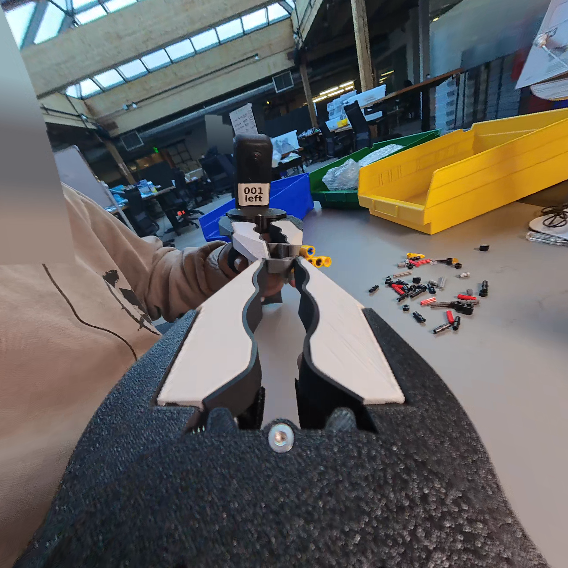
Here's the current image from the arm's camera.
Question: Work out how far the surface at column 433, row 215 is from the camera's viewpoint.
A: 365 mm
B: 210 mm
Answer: A

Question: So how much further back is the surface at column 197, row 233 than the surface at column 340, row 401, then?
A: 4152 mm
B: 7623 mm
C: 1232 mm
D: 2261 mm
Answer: A

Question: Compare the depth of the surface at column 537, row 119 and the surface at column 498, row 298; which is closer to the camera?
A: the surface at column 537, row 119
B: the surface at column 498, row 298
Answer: B

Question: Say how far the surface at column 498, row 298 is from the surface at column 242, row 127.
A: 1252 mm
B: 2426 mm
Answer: B

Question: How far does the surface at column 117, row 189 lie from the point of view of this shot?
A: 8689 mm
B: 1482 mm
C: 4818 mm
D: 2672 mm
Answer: C

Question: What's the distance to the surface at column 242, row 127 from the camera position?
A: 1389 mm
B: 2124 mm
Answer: B

